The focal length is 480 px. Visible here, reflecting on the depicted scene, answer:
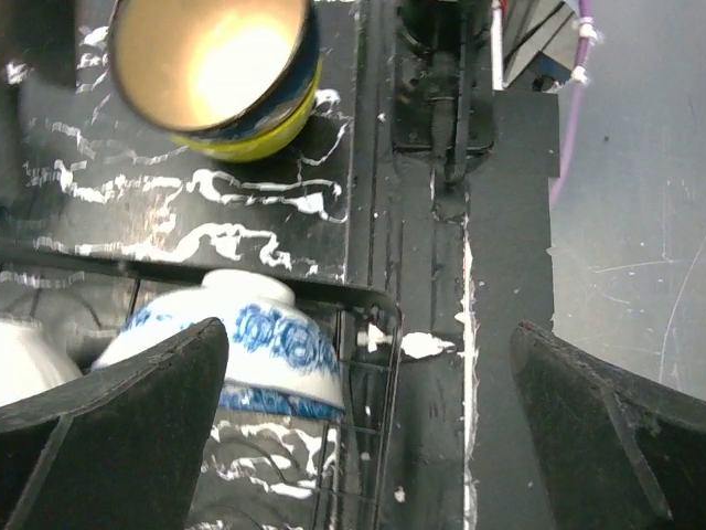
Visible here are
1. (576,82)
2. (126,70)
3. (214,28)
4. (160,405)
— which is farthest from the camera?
(576,82)

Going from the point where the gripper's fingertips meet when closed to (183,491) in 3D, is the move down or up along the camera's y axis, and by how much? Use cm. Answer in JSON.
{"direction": "down", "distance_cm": 3.5}

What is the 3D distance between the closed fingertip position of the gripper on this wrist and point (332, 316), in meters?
0.16

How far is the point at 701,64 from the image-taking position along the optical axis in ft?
1.08

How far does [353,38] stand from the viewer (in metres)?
0.35

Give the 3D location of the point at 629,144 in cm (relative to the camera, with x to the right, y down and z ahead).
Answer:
(19.0, -8.3, 31.8)

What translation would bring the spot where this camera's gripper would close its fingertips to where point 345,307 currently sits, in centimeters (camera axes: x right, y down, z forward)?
(-0.9, 0.7, 15.1)

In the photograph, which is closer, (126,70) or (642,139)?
(126,70)

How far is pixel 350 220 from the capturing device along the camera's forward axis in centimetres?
31.9

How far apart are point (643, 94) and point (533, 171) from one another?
10.2 centimetres

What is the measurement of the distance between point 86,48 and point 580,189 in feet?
1.23

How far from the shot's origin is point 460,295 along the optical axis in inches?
11.92

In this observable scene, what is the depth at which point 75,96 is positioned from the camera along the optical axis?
0.36m

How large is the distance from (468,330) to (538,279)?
0.186 ft

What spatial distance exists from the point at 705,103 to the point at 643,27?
7.2cm

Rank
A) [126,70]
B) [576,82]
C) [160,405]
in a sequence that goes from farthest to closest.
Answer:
[576,82], [126,70], [160,405]

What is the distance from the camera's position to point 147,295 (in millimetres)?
307

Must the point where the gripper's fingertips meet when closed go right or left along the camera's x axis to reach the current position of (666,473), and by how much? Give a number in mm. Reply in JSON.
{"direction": "right", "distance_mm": 41}

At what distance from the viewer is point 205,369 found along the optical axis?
131mm

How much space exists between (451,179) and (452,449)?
172 millimetres

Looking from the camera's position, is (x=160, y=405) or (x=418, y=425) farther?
(x=418, y=425)

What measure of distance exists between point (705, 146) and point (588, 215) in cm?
9.9

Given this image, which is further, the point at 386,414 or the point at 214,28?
the point at 214,28

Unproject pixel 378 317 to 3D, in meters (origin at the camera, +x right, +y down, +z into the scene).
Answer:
(0.017, 0.033, 0.304)

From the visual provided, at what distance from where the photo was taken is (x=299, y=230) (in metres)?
0.32

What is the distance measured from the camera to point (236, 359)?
0.608 feet

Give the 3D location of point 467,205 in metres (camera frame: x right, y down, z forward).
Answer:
(0.076, -0.039, 0.313)
